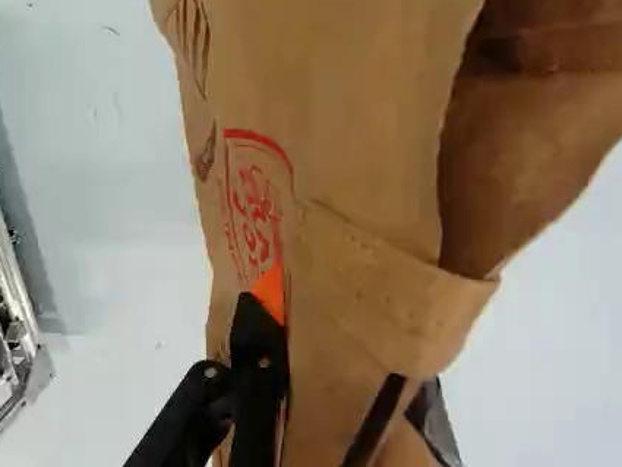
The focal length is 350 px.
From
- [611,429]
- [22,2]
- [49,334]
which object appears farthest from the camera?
[611,429]

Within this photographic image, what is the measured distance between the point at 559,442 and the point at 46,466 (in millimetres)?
981

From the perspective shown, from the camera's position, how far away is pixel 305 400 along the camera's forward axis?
101 mm

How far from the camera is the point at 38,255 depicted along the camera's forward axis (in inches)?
19.65

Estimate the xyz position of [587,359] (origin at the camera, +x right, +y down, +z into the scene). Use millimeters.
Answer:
(432, 197, 580)

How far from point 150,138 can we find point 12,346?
0.354 meters

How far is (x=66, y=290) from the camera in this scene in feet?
1.716

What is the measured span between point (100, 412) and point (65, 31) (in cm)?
62.0

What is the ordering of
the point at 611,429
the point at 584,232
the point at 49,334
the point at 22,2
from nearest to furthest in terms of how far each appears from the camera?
the point at 22,2
the point at 584,232
the point at 49,334
the point at 611,429

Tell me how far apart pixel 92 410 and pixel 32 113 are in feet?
1.702

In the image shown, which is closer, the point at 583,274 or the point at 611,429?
the point at 583,274

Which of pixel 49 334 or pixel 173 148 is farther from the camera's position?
pixel 49 334

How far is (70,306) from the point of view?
53.4cm

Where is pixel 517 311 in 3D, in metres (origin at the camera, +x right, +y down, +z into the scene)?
(0.303, 0.114, 0.543)

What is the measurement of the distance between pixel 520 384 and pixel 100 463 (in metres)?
0.788

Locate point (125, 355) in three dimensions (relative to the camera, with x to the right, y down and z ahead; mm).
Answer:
(-312, 204, 570)

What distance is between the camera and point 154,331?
55.4 cm

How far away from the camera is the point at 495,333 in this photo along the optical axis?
55.8cm

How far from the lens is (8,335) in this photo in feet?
1.472

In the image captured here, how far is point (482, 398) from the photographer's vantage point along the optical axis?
0.611 m

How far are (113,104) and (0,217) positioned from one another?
8.00 inches

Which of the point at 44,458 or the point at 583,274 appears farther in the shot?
the point at 44,458

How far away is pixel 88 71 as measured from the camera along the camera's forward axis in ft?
1.329
